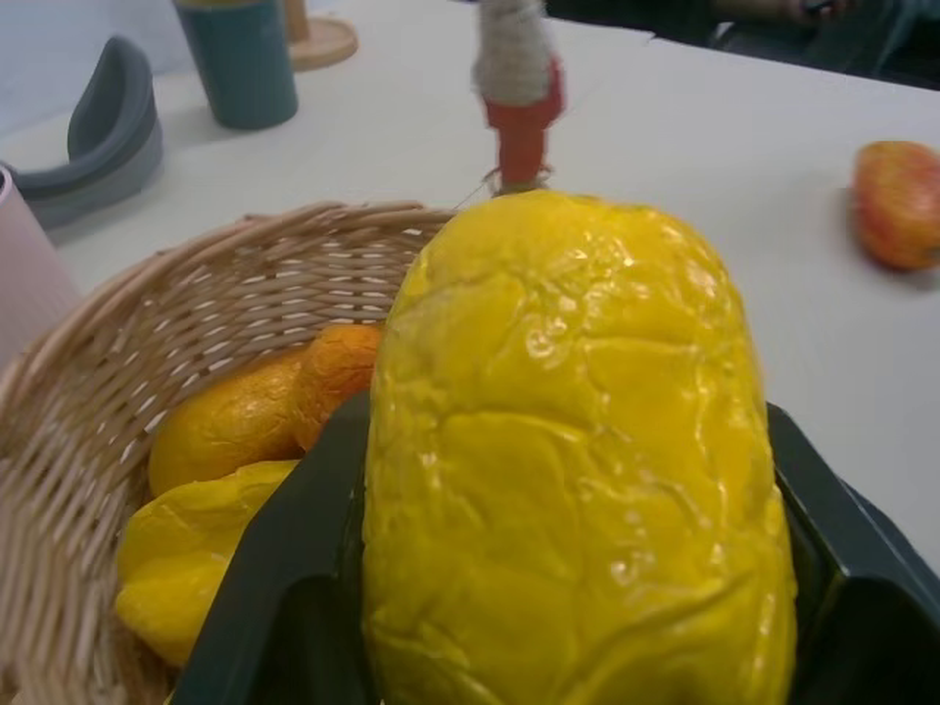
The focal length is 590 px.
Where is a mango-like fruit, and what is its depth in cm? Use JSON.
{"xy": [576, 536], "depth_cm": 5.5}
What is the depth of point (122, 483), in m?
0.20
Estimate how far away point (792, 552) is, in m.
0.06
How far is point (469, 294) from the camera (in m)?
0.06
